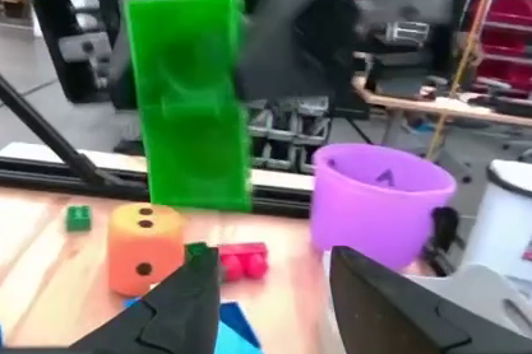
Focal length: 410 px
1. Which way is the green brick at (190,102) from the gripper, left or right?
left
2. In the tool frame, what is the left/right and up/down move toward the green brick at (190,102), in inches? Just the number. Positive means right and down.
[-1.0, -1.4]
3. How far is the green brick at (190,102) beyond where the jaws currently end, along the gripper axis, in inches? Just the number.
1.4
